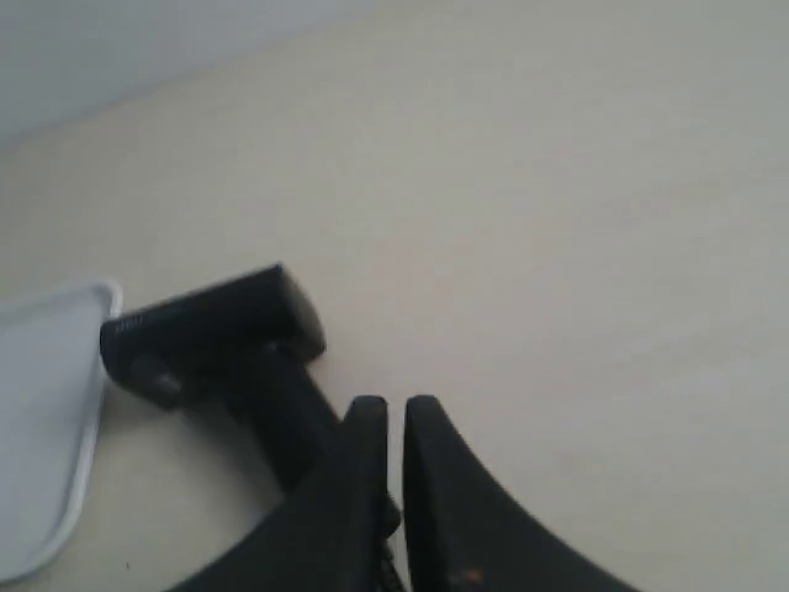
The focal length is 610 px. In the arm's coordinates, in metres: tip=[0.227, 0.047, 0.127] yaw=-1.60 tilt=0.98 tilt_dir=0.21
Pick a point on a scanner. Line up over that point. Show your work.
Scanner: pixel (210, 333)
Going straight down, the gripper lands at: (517, 565)
Error right in the picture ≈ -0.130 m
Error up in the picture ≈ 0.098 m
Picture right, in the arm's axes = (cos(yaw), sin(yaw)) = (cos(-1.60), sin(-1.60)) = (-0.029, -1.000)
Picture up, in the arm's axes = (-sin(yaw), cos(yaw)) = (1.000, -0.029)
Move = error right × picture right + error up × picture up = -0.130 × (-0.029, -1.000) + 0.098 × (1.000, -0.029) = (0.102, 0.127) m
New position = tip + move = (0.227, 0.047) + (0.102, 0.127) = (0.329, 0.174) m
Distance to move = √(0.102² + 0.127²) = 0.163 m
Lined up before the move (within 0.02 m)? 0.163 ≥ 0.02, so no
